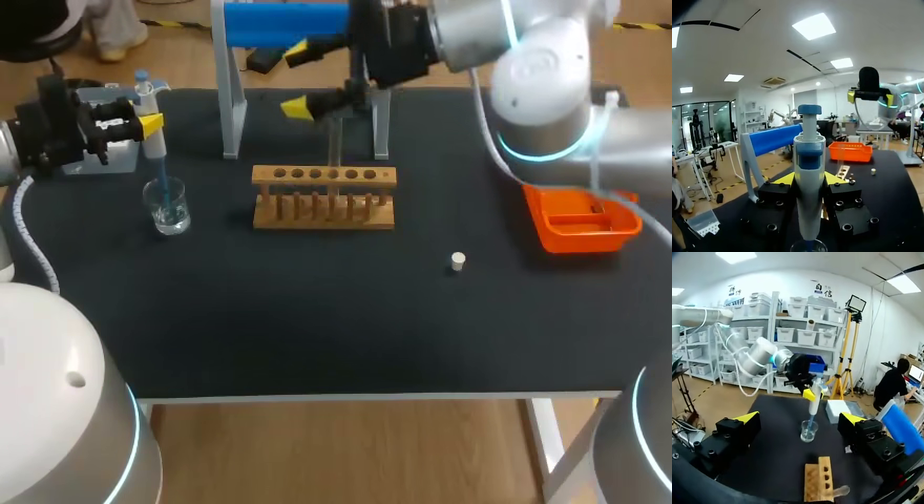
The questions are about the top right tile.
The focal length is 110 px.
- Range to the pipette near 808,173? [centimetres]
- I'd estimate 8 cm.
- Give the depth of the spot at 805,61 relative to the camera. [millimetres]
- Roughly 2803 mm from the viewpoint.
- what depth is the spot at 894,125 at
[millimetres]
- It's about 3131 mm away.
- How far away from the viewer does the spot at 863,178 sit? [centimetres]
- Roughly 42 cm.
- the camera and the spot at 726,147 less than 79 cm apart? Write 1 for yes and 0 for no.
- 0
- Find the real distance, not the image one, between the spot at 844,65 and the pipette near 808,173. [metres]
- Roughly 3.67 m.
